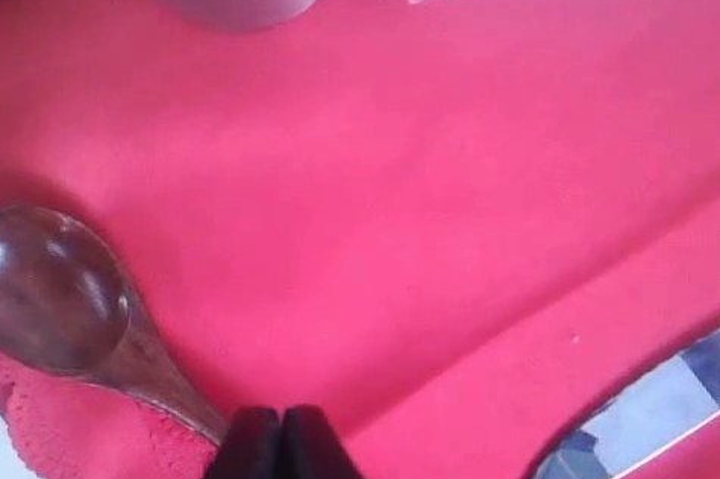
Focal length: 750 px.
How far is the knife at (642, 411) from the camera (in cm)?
17.5
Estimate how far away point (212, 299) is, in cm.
20.3
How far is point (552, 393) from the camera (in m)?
0.189
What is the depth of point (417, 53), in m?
0.193
